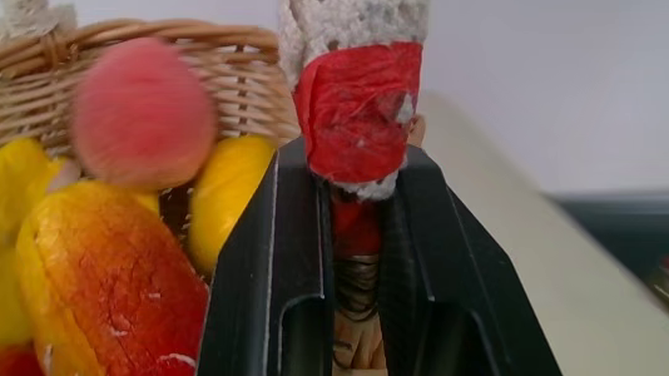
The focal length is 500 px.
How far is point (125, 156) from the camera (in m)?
0.19
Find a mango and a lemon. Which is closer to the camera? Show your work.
Mango: at (113, 290), depth: about 14.0 cm
Lemon: at (238, 162), depth: about 22.7 cm
Comparison: 14.0 < 22.7
Closer to the camera: mango
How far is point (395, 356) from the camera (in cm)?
6.9
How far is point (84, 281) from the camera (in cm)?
14.0
